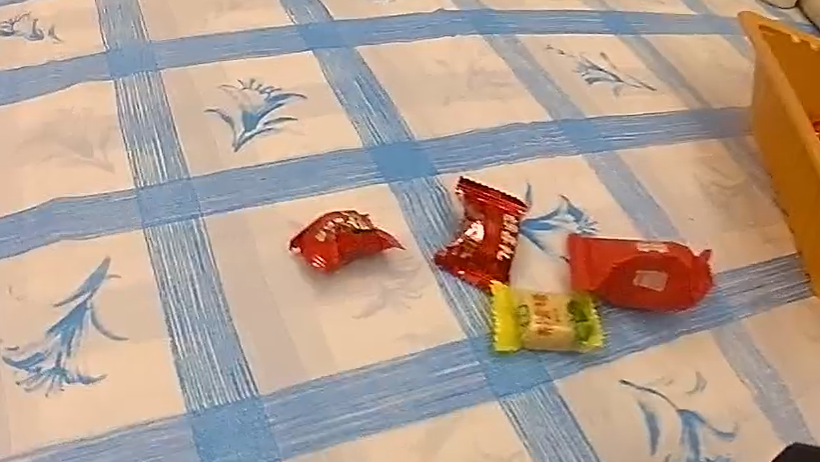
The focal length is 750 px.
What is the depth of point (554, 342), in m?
0.30
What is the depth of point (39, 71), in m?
0.37
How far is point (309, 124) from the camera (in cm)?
36.6
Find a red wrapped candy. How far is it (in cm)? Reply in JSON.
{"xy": [484, 233], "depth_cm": 31.5}
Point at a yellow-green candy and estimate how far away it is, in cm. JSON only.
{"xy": [546, 318], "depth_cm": 29.7}
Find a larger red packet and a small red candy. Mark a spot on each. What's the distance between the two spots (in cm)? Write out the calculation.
Larger red packet: pixel (641, 273), depth ≈ 30.8 cm
Small red candy: pixel (345, 238), depth ≈ 30.1 cm
Difference in the image plane ≈ 12.8 cm
Depth difference = 30.8 − 30.1 = 0.7 cm
Straight-line distance = √(difference in the image plane² + depth difference²) = √(12.8² + 0.7²) = 12.8 cm
